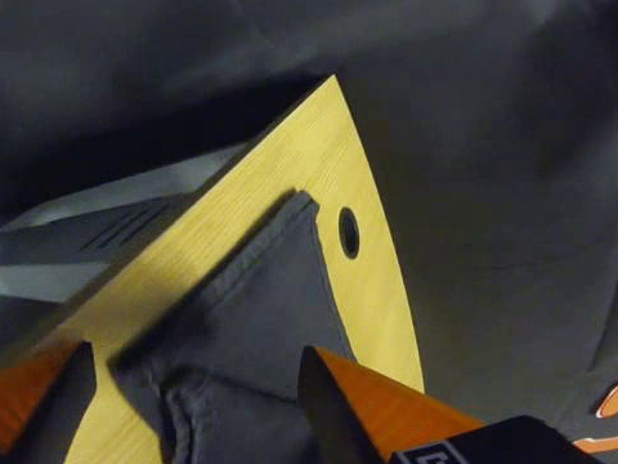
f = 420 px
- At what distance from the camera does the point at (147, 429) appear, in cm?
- 19.6 cm
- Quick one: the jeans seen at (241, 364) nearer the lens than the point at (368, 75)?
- yep
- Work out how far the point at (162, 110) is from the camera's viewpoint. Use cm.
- 57.4 cm
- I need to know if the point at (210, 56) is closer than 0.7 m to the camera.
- yep
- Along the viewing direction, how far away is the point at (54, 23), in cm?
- 38.3 cm
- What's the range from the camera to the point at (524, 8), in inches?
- 15.2 in
